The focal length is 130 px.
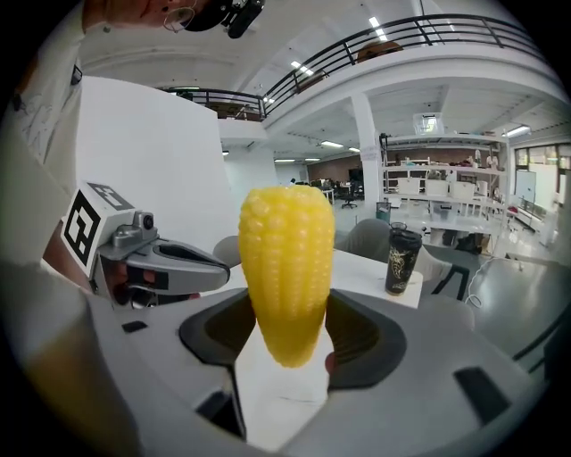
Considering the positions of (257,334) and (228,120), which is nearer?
(257,334)

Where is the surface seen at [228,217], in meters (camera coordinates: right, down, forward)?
(-0.623, -0.078, 1.323)

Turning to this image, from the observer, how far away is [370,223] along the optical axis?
30.91 inches

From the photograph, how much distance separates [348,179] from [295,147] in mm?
2559

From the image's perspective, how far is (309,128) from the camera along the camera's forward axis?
337.9 cm

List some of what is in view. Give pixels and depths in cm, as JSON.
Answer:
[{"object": "corn cob", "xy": [288, 272], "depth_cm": 7.3}]

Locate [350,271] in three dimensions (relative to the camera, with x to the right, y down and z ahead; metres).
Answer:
(0.234, 0.180, 0.474)

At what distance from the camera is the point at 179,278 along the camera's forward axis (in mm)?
97

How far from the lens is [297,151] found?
5.042 m

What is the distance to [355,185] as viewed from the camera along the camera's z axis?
5295mm

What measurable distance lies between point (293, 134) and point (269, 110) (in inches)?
40.00

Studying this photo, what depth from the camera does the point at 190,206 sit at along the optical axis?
101.3 cm

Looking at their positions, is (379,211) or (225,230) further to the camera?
(379,211)

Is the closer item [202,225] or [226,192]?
[202,225]

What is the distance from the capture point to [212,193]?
1.173 metres

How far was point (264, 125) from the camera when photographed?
2.980 m

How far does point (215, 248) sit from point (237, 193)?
3814 mm

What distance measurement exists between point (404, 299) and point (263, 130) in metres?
4.032
